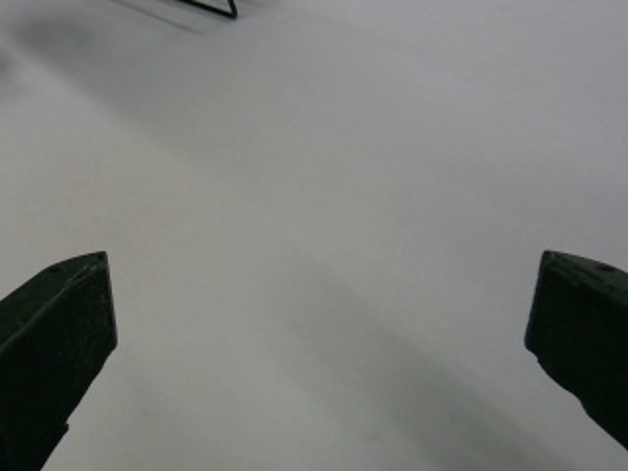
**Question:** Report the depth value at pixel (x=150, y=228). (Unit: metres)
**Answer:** 0.205 metres

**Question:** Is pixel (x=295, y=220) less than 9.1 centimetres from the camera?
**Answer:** No

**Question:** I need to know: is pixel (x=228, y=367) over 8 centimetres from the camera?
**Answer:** Yes

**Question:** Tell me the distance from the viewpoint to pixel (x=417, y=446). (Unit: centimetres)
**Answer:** 13.5 centimetres

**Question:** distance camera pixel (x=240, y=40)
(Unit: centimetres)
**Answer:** 29.4 centimetres

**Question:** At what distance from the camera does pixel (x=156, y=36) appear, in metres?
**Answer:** 0.321 metres

